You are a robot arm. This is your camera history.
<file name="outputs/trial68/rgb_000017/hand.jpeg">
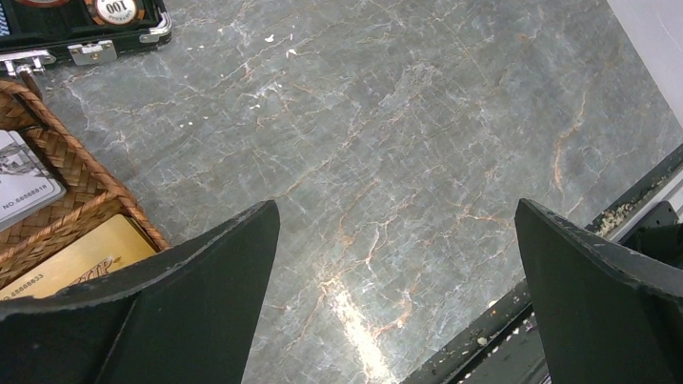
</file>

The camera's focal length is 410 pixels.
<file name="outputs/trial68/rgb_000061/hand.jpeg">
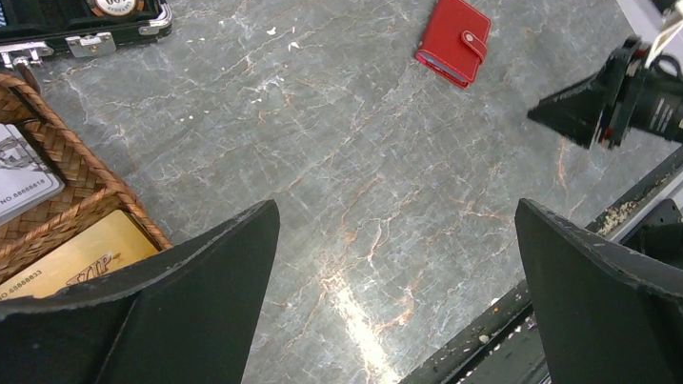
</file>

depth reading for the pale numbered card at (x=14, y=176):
27 centimeters
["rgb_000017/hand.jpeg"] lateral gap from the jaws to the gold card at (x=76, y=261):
22 centimeters to the left
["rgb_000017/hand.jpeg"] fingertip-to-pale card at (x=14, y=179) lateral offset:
26 centimeters to the left
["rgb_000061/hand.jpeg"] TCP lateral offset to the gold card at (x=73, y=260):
21 centimeters to the left
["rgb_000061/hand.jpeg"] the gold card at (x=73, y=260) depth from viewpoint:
27 centimeters
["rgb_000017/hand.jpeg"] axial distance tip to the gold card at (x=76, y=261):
4 centimeters
